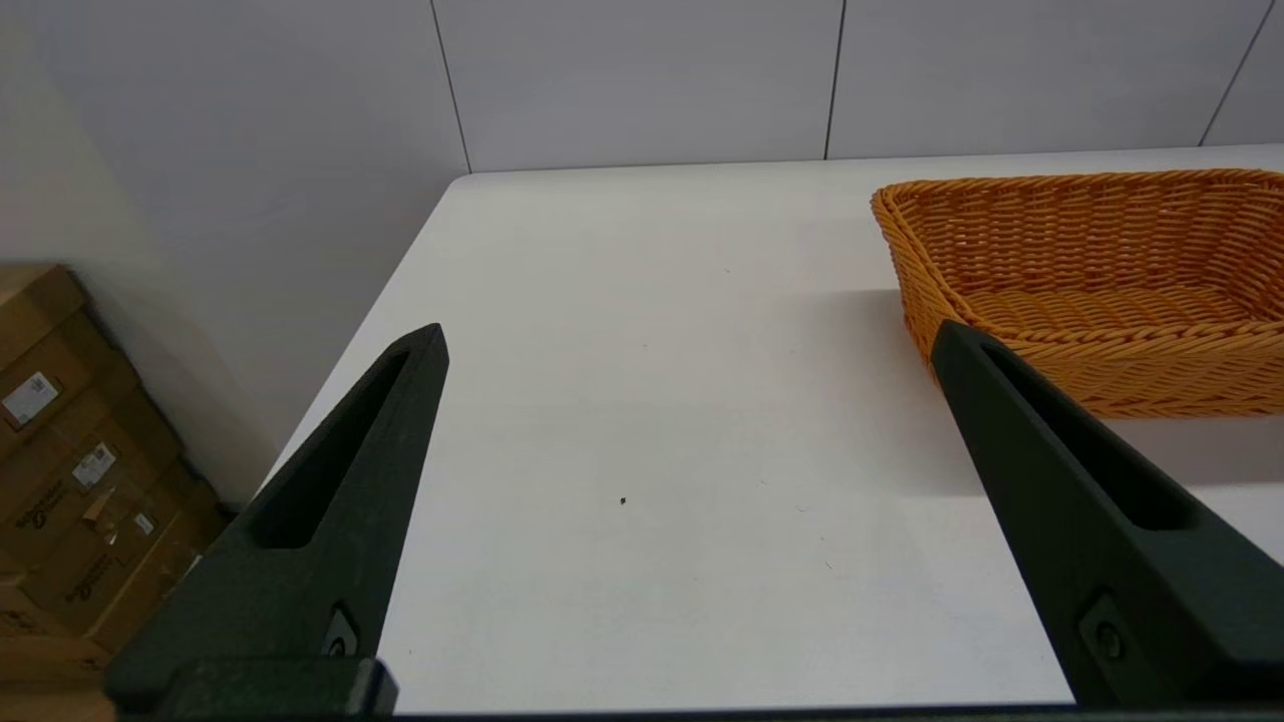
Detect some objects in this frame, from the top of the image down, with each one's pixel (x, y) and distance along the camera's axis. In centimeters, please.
1. orange wicker basket: [1137, 294], 47.8 cm
2. brown cardboard box: [35, 299], 81.2 cm
3. brown cardboard box: [42, 381], 82.7 cm
4. brown cardboard box: [127, 451], 96.2 cm
5. brown cardboard box: [178, 548], 106.1 cm
6. brown cardboard box: [93, 560], 90.4 cm
7. brown cardboard box: [40, 658], 91.4 cm

